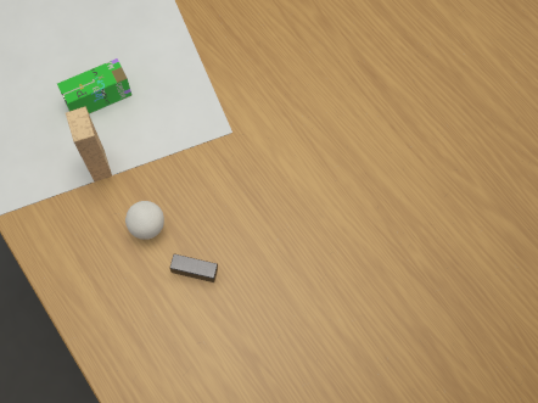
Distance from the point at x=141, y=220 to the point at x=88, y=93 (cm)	20.0
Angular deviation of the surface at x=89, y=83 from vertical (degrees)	90
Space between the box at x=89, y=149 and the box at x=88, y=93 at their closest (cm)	5.9
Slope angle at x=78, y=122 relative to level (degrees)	0
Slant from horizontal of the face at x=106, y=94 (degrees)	89
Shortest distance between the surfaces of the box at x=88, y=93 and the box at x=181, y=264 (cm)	24.5
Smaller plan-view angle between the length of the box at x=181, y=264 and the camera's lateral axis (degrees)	12
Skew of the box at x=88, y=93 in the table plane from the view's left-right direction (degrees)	27
